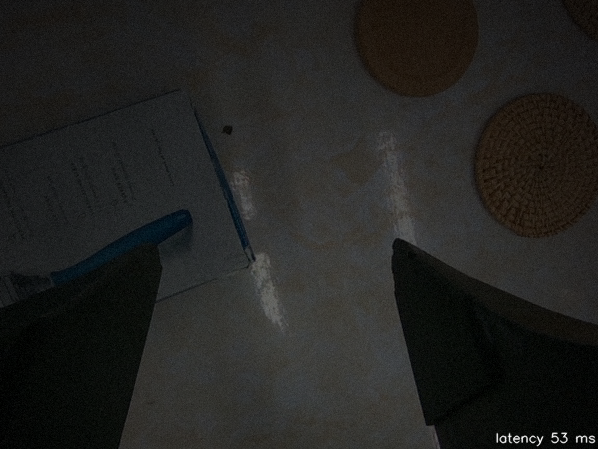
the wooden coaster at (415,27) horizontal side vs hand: right
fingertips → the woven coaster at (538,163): 0.255 metres
